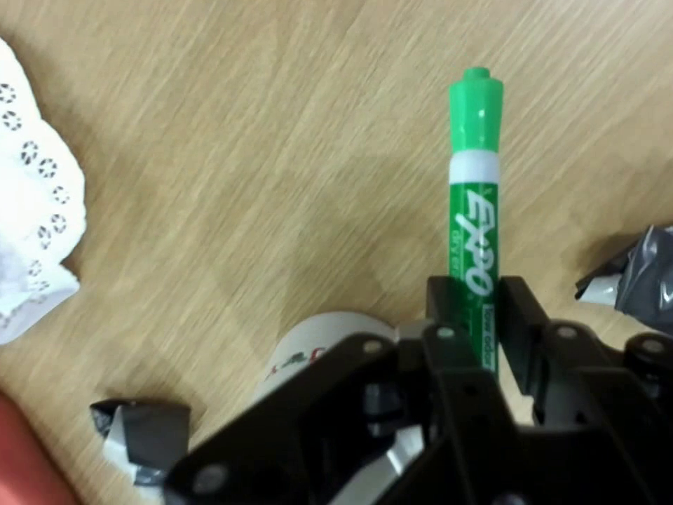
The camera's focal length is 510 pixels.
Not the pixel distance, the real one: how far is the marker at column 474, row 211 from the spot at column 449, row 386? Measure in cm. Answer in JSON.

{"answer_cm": 7.6}

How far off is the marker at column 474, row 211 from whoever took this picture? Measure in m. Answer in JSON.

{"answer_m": 0.159}

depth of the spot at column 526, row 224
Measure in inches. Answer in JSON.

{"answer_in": 11.4}

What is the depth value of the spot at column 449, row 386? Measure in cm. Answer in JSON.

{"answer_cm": 9.7}

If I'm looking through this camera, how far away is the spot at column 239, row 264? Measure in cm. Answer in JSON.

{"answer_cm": 32.0}

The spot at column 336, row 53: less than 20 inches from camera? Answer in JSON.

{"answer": true}

